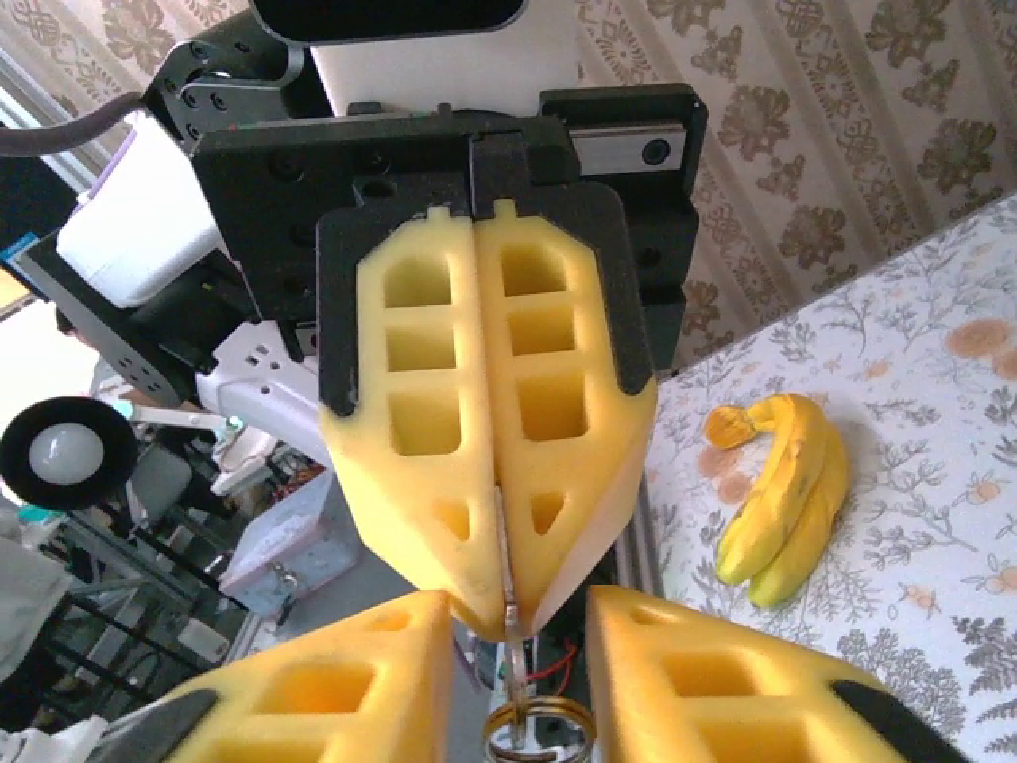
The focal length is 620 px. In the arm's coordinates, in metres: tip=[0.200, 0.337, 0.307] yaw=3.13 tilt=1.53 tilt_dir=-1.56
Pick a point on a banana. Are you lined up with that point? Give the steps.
Banana: at (788, 571)
Going straight down, the gripper lands at: (521, 617)
Offset right in the picture ≈ 0.020 m
Offset up in the picture ≈ 0.214 m
Picture right, in the arm's axes = (cos(yaw), sin(yaw)) = (cos(3.13), sin(3.13)) = (-1.000, 0.012)
Picture up, in the arm's axes = (-sin(yaw), cos(yaw)) = (-0.012, -1.000)
Move = offset right · picture right + offset up · picture up = 0.020 · (-1.000, 0.012) + 0.214 · (-0.012, -1.000) = (-0.023, -0.214) m
New position = tip + move = (0.200, 0.337) + (-0.023, -0.214) = (0.177, 0.123) m
Length of the move = √((-0.023)² + (-0.214)²) = 0.215 m
Lined up (within 0.02 m)? 0.215 ≥ 0.02, so no
